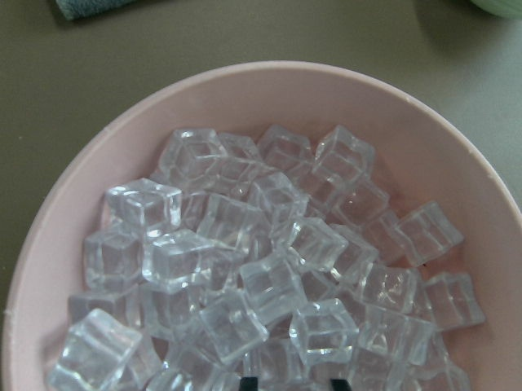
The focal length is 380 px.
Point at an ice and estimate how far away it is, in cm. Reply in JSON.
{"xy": [269, 277], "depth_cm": 17.7}
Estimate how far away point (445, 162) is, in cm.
17.3
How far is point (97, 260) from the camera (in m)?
0.158
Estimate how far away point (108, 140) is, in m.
0.139
